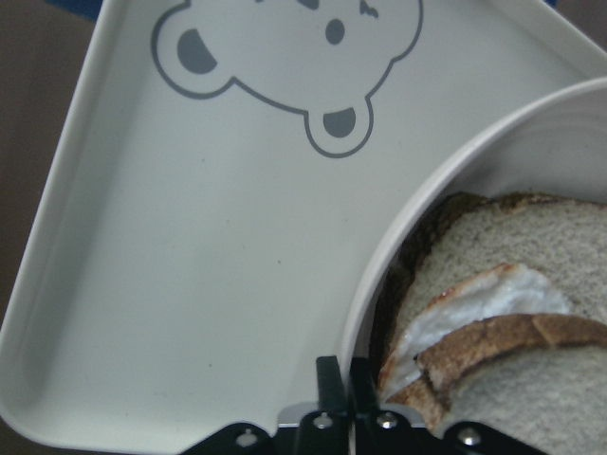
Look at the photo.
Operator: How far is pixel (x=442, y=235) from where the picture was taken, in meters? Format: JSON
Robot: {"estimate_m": 0.157}
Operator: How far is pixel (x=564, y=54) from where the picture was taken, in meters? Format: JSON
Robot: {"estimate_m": 0.247}
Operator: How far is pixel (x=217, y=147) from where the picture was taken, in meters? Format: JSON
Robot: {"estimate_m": 0.191}
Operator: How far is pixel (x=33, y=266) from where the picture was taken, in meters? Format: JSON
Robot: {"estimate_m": 0.169}
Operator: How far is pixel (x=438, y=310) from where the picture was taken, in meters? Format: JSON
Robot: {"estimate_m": 0.155}
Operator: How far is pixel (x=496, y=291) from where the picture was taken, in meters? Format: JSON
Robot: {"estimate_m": 0.158}
